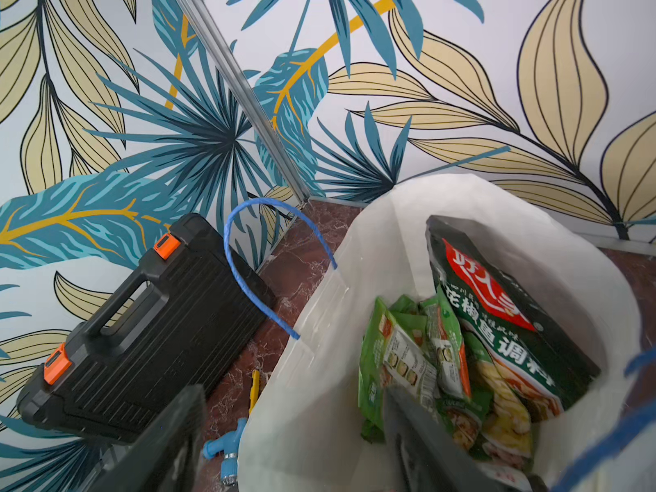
Is the large glossy dark green-black pouch seen at x=500, y=307 leftwards compared to the claw?
1. No 2. Yes
1.

how far forward must the claw go to be level with the smaller bright green packets seen at x=403, y=362
1. 0.130 metres 2. 0.198 metres 3. 0.303 metres 4. 0.462 metres
2.

How far off is the large glossy dark green-black pouch seen at x=500, y=307 from whoever took this picture?
1. 0.571 metres 2. 0.256 metres 3. 0.383 metres
2.

Relative to the gripper, how far over to the left or right is the smaller bright green packets seen at x=403, y=362?
1. right 0.145 metres 2. left 0.145 metres
1.

